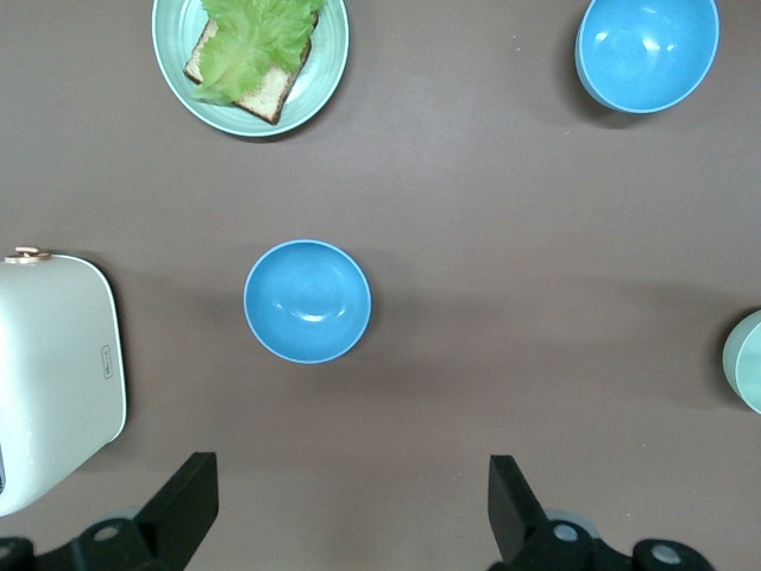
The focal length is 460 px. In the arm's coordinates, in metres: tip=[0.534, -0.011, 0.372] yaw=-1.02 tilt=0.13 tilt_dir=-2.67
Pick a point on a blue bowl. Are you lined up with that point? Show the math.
Blue bowl: pixel (307, 303)
Where the gripper would land: (378, 273)
Error right in the picture ≈ -0.083 m
Error up in the picture ≈ -0.032 m
Picture right, in the arm's axes = (cos(yaw), sin(yaw)) = (cos(-1.02), sin(-1.02)) = (0.523, -0.852)
Picture up, in the arm's axes = (-sin(yaw), cos(yaw)) = (0.852, 0.523)
Move = error right * picture right + error up * picture up = -0.083 * (0.523, -0.852) + (-0.032) * (0.852, 0.523) = (-0.071, 0.054) m
Goal = tip + move = (0.534, -0.011) + (-0.071, 0.054) = (0.463, 0.043) m
Distance to move = sqrt((-0.071)^2 + 0.054^2) = 0.089 m
Lined up (within 0.02 m)? 0.089 >= 0.02, so no
